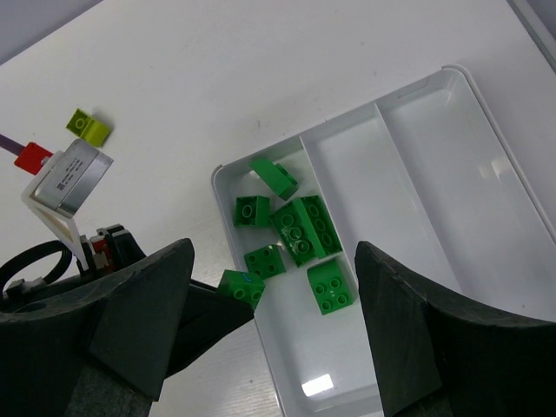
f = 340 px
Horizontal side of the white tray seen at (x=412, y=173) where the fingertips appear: left
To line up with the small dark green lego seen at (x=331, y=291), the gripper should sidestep right.
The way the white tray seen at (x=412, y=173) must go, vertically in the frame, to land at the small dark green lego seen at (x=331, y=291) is down.
